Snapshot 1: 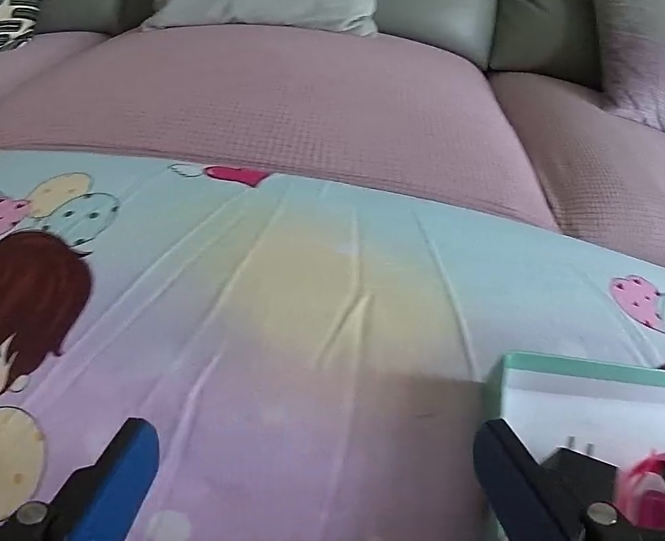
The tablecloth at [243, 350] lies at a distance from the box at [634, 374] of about 21.9 cm.
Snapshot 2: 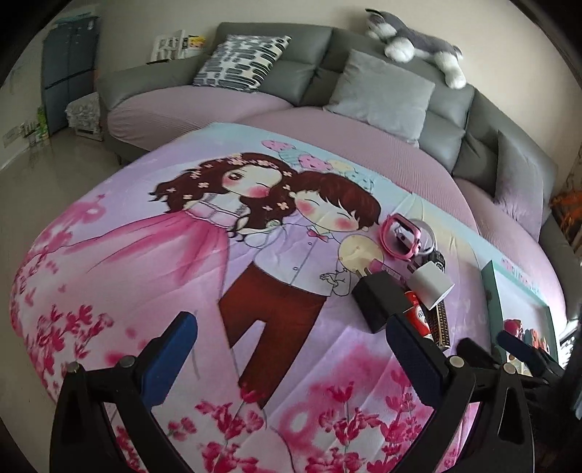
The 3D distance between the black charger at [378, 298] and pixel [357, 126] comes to 69.0 cm.
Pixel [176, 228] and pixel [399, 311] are 23.8 cm apart.
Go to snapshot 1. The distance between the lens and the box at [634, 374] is 19.8 cm.
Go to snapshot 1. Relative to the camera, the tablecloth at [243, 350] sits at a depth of 21.6 cm.
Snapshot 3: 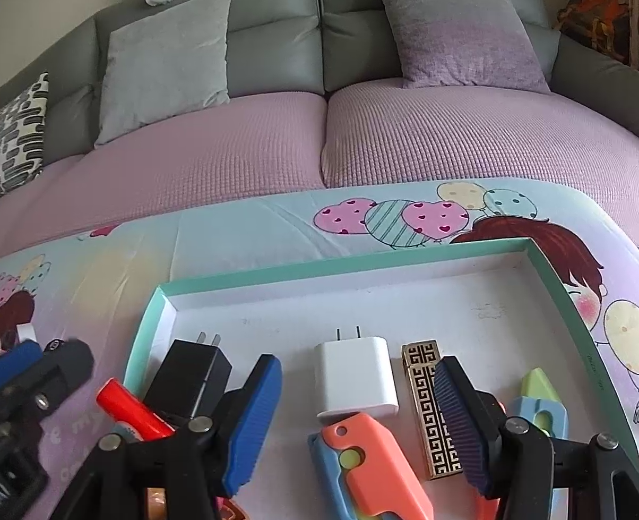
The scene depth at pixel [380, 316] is 21.5 cm.
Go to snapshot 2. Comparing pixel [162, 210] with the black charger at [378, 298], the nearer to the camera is the black charger at [378, 298].
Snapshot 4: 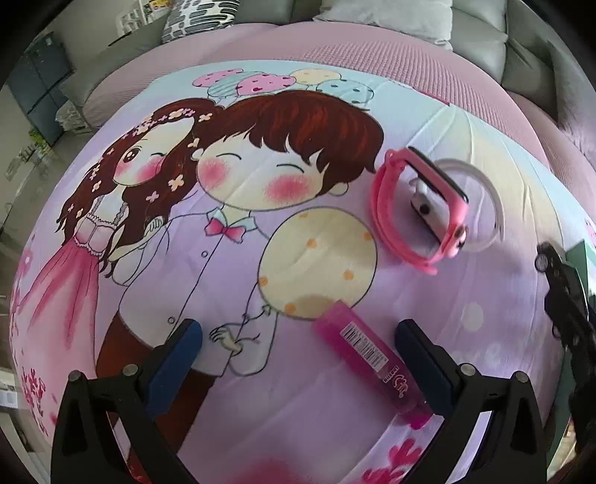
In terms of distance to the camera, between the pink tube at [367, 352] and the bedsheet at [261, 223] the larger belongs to the bedsheet.
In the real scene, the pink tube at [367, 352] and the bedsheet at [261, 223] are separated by 8.9 cm, point to point.
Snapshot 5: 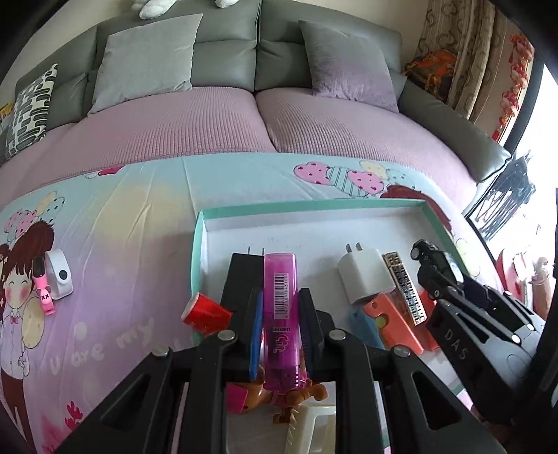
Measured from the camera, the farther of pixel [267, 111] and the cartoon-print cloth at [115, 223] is pixel [267, 111].
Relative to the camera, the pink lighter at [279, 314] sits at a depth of 11.1 cm.
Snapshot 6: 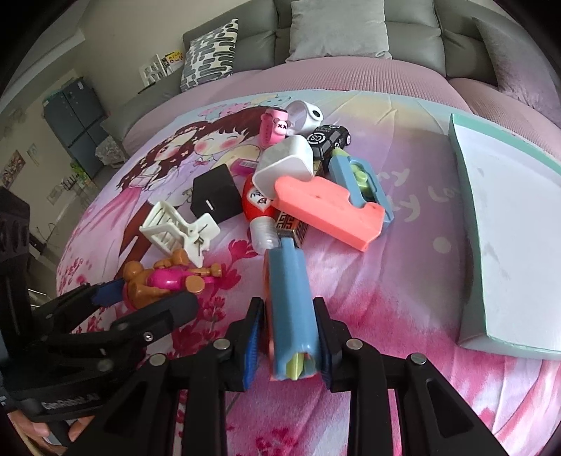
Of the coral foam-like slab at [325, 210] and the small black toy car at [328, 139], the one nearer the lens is the coral foam-like slab.
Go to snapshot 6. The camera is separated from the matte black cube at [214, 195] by 16.4 cm.
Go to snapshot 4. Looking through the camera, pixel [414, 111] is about 16.6 cm away.
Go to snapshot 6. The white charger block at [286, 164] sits 13.9 cm from the camera.
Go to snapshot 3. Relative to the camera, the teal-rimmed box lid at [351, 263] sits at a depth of 22.4 cm.
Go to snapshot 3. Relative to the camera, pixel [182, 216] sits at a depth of 35.8 cm.
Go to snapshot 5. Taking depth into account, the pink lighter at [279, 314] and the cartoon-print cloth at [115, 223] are 21.8 cm apart.
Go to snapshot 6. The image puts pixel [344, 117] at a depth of 23.1 cm.
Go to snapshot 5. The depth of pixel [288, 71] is 64.2 cm.
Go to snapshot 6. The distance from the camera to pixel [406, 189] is 15.1 cm.
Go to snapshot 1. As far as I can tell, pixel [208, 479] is 16.9 cm from the camera.
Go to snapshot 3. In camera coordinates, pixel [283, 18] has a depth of 75.4 cm.
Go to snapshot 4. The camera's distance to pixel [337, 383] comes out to 9.6 cm.
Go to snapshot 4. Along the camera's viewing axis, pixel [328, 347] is 10.3 cm out.
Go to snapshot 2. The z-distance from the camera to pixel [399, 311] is 18.1 cm.
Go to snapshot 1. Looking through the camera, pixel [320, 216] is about 29.9 cm away.
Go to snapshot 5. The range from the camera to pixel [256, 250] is 20.0 cm.
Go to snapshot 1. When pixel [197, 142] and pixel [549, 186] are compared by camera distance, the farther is pixel [549, 186].
